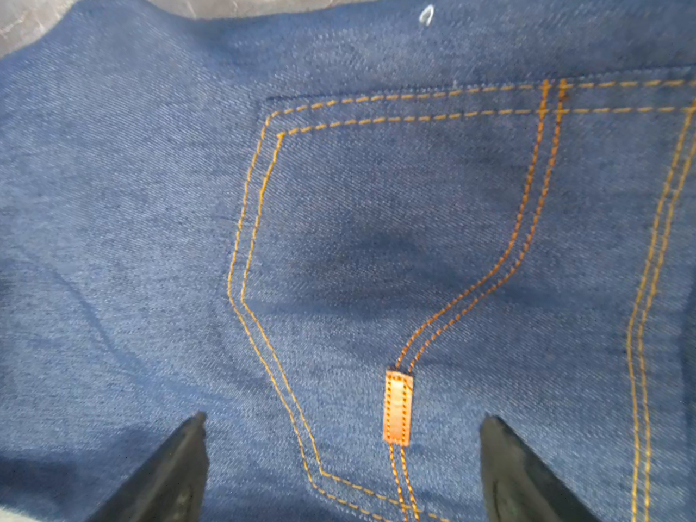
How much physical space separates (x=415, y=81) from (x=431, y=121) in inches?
0.49

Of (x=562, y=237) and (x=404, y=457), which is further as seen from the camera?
(x=404, y=457)

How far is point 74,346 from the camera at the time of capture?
6.40 inches

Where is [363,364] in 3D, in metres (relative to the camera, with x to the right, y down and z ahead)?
(0.006, 0.034, 0.135)

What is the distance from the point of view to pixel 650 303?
0.11 m

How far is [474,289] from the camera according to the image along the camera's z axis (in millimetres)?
125

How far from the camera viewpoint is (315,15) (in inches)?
4.44

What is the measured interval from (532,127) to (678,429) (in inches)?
3.79

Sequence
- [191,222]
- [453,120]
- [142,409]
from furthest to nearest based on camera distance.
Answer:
1. [142,409]
2. [191,222]
3. [453,120]

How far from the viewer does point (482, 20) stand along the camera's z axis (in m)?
0.10

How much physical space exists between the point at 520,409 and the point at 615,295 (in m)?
0.04

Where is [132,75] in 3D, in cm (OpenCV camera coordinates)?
(-7.7, -6.2, 12.4)

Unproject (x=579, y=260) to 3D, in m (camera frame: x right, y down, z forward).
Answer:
(0.070, -0.001, 0.113)

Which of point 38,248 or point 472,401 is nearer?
point 472,401

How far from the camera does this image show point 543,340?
0.12 m

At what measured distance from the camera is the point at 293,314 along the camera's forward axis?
0.444ft

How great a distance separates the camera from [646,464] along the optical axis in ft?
0.39

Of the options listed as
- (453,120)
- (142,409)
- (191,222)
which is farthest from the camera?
(142,409)

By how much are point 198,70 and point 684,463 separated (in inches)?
7.58

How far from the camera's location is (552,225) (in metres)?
0.11

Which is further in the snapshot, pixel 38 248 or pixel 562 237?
pixel 38 248

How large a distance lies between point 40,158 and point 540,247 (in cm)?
18.7

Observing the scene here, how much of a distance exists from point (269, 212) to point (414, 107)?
0.06 m
